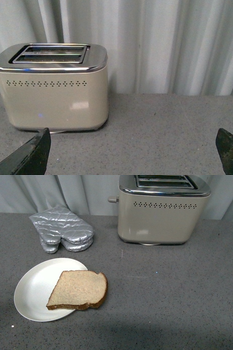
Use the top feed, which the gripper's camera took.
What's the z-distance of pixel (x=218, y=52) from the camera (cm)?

64.1 centimeters or so.

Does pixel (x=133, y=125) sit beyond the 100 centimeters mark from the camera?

No.

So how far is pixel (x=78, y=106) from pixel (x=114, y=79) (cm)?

They're about 23.6 centimeters apart.

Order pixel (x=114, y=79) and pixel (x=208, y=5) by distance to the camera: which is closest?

Pixel (x=208, y=5) is nearer the lens.

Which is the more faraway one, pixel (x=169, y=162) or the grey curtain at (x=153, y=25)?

The grey curtain at (x=153, y=25), I'd say.

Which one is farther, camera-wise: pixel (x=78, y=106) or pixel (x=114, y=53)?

Pixel (x=114, y=53), by depth.

